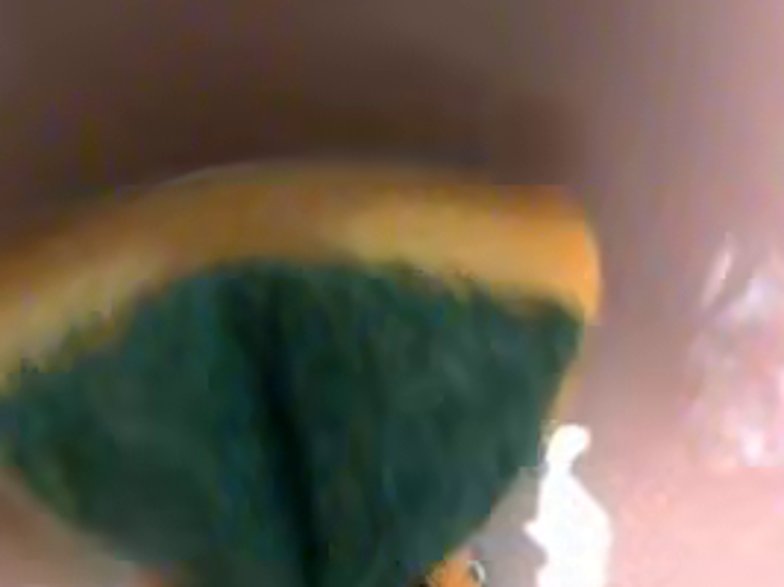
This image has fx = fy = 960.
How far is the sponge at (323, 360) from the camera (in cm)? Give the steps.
True span ≈ 4.6 cm
Edges: (115, 554), (509, 188)
Span in pixels = √((509 - 115)² + (554 - 188)²) = 538 px
Distance from the camera = focal length × true span / span in pixels = 960 × 4.6 / 538 = 8.2 cm
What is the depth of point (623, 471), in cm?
10.0
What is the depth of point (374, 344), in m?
0.077
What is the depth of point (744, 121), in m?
0.094
